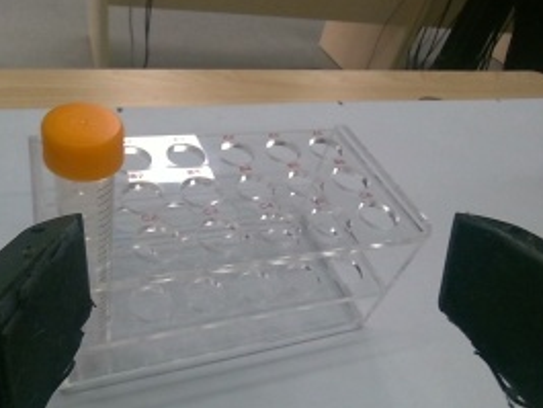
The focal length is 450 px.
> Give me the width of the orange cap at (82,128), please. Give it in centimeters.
Approximately 1.9 centimeters.
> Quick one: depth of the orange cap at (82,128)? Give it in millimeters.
Approximately 112 millimeters.
